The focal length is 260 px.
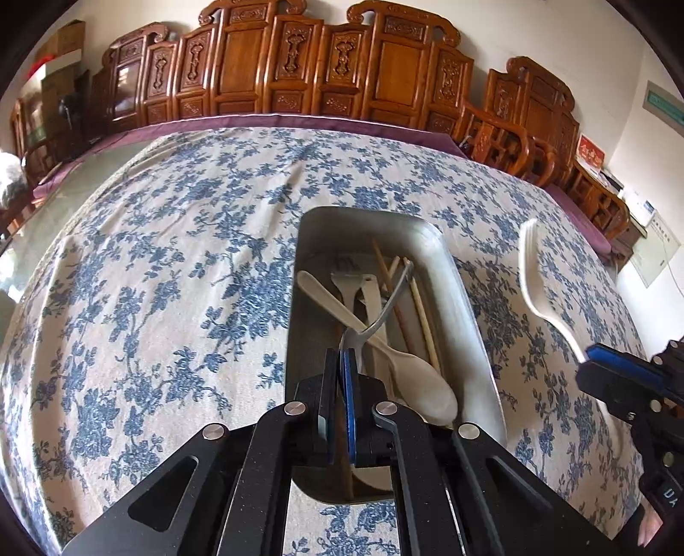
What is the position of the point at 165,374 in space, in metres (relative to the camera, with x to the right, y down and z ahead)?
(-0.132, 0.062, 0.158)

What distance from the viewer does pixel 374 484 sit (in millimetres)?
126

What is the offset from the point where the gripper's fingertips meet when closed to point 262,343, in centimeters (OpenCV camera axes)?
(-5.9, 0.4, 5.8)

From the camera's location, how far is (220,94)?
86.1cm

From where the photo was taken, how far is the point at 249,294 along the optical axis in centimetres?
21.4

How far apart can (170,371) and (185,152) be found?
0.43 m

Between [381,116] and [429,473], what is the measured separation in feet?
4.08

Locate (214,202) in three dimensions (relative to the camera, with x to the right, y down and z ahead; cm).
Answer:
(-15.9, -11.2, 29.0)

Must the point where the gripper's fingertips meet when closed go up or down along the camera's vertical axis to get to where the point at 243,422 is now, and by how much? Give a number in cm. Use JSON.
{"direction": "down", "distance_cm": 5.2}

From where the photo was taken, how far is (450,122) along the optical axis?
0.97 m

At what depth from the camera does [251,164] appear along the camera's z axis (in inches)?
14.25

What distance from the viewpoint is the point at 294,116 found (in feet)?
2.96

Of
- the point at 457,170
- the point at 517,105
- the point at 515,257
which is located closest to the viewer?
the point at 515,257

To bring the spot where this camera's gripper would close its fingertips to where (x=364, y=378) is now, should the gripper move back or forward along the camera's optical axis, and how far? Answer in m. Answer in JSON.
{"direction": "back", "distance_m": 0.031}

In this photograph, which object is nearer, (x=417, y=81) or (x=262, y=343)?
(x=262, y=343)

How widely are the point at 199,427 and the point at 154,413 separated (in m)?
0.04

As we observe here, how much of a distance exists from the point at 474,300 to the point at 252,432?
24.1 centimetres

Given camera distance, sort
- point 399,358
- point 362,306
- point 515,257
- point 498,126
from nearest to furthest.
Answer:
point 399,358
point 362,306
point 515,257
point 498,126

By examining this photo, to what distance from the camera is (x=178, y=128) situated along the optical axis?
792 millimetres

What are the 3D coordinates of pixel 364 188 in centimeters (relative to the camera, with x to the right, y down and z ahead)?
(3.2, -14.2, 34.6)

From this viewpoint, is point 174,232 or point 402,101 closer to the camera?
point 174,232

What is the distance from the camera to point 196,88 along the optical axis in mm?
816

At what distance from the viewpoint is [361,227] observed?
23.0 cm

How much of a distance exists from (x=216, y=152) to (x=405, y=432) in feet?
1.62

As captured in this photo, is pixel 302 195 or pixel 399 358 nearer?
pixel 399 358

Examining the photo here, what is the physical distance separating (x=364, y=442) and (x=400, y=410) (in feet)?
0.05

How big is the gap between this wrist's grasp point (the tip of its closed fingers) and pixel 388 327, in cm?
8.7
